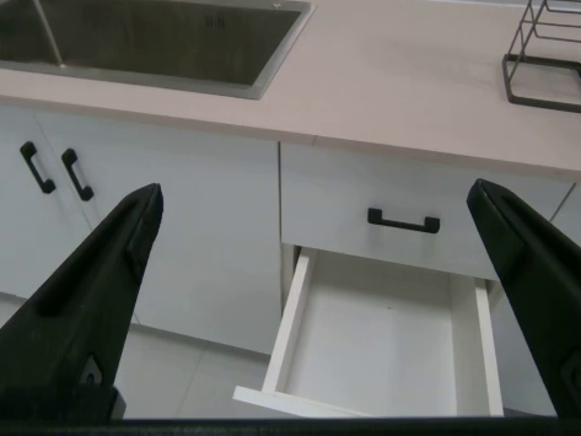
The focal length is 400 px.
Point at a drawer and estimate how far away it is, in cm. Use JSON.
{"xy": [385, 354], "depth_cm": 73.7}
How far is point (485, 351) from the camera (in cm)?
60.4
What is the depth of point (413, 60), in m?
0.673
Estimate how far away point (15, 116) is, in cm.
61.2
